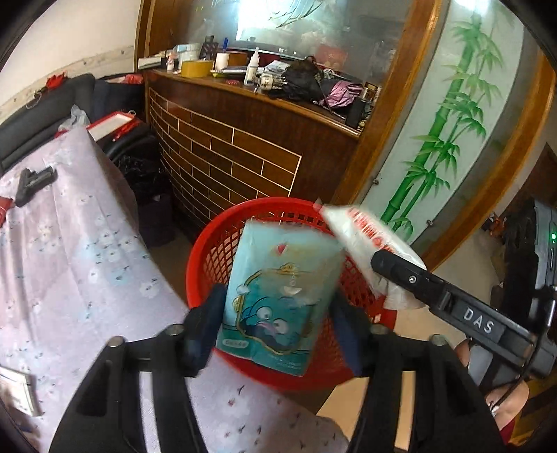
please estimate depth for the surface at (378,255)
Close to 0.148 m.
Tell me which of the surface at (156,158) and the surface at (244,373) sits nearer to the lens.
The surface at (244,373) is nearer.
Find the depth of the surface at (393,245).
Somewhere near 0.148 m.
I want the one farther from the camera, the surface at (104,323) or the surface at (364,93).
The surface at (364,93) is further.
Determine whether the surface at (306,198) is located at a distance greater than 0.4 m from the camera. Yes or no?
Yes
